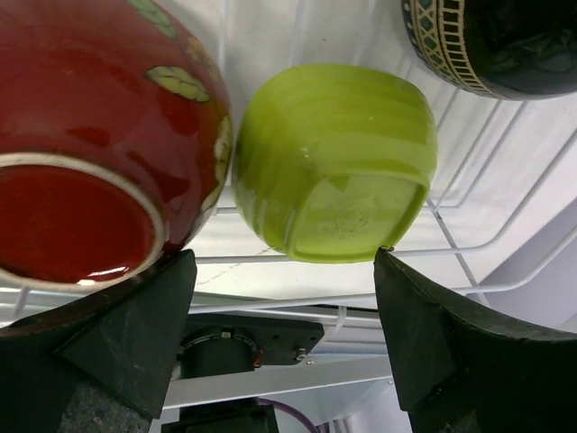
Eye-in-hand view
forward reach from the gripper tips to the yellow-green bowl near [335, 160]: 26 mm
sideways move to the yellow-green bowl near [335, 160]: 21 mm right
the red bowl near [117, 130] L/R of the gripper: Left
